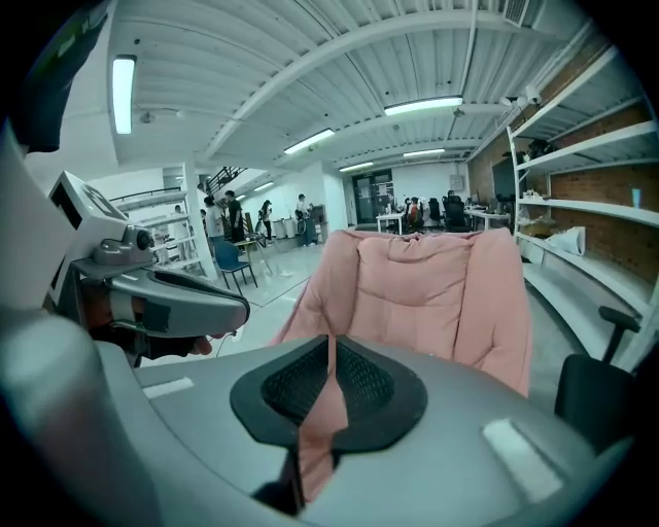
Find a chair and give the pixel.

(x=422, y=288)

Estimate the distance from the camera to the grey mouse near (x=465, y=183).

can't see any grey mouse

